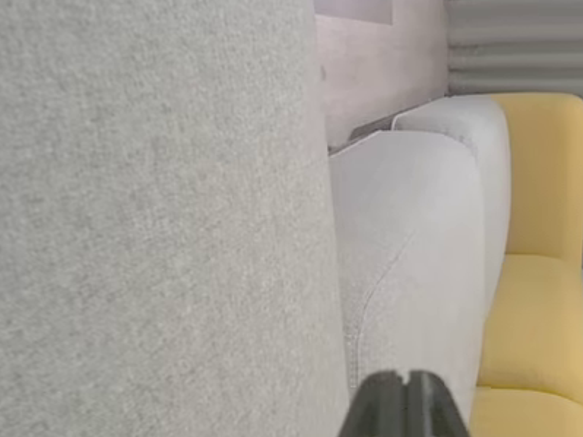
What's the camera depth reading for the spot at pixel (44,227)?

approximately 0.161 m

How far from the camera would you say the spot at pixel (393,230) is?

approximately 0.834 m

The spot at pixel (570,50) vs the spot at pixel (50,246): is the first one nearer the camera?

no

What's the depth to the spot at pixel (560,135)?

approximately 2.679 m

